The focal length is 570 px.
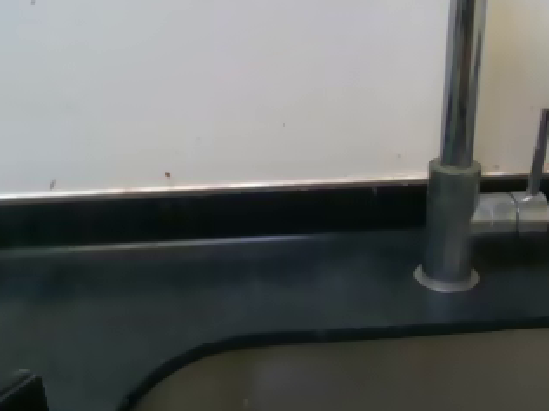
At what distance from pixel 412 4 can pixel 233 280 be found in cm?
25.8

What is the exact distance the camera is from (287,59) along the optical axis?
460mm

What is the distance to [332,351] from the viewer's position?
0.38 metres

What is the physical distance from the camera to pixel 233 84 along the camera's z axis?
0.47 meters

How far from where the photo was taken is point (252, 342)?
0.38 meters

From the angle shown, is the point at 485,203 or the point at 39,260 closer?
the point at 485,203

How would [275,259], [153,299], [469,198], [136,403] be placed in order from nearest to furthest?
1. [136,403]
2. [469,198]
3. [153,299]
4. [275,259]

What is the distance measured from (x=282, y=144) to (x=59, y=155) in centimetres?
18.6

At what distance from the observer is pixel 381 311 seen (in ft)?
1.29

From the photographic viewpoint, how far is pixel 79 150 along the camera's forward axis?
19.35 inches

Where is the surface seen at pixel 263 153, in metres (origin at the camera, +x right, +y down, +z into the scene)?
(-0.008, -0.044, 0.489)

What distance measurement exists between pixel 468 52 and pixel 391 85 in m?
0.11

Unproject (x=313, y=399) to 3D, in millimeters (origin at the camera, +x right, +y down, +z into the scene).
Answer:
(28, 136, 395)

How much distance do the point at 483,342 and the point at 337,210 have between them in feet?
0.56

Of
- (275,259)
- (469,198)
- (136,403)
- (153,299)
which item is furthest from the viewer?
(275,259)

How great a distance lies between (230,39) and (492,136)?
237 mm

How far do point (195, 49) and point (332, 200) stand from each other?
167 mm

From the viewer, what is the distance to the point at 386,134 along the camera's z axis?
0.48m

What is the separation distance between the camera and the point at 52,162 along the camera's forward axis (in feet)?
1.63

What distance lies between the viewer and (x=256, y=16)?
0.45 meters

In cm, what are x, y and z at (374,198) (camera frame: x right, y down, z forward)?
(8.7, -0.6, 48.8)

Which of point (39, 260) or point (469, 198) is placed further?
point (39, 260)

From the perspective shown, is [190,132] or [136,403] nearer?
[136,403]
